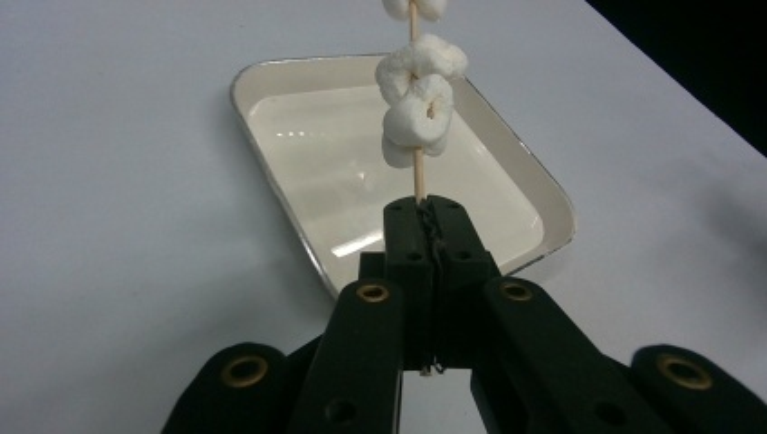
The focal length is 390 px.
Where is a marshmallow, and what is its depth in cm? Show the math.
Position in the image: (429, 56)
Edges: (378, 81), (458, 48)
Size in pixels = sqrt((458 - 378)**2 + (81 - 48)**2) = 87 px
Actual size ~ 2.5 cm
Distance from the camera = focal length * actual size / size in pixels = 390 * 2.5 / 87 = 11.2 cm
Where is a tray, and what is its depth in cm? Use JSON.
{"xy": [310, 105], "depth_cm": 21.7}
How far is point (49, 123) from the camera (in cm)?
16.2
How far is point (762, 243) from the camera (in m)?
0.300
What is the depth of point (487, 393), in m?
0.073
